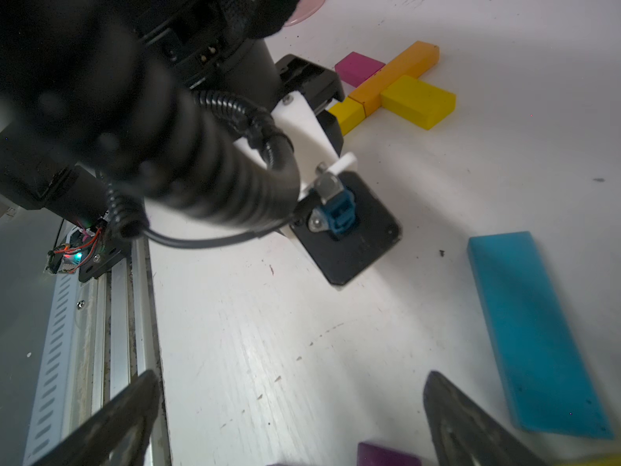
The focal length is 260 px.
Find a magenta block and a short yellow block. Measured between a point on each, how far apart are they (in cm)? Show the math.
Magenta block: pixel (370, 456), depth: about 13.5 cm
Short yellow block: pixel (420, 102), depth: about 23.2 cm
Offset in the image plane: about 22.6 cm
Depth offset = 23.2 - 13.5 = 9.7 cm
Straight-line distance = sqrt(offset in the image plane^2 + depth offset^2) = sqrt(22.6^2 + 9.7^2) = 24.6 cm
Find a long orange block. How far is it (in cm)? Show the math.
Pixel: (415, 61)
Opposite edges: (360, 103), (435, 45)
Apparent span = sqrt((435 - 360)^2 + (103 - 45)^2) = 95 px
True span: about 9.1 cm
Distance = focal length * true span / apparent span = 260 * 9.1 / 95 = 24.9 cm
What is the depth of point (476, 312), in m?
0.151
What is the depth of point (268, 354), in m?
0.187
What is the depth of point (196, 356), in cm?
21.0
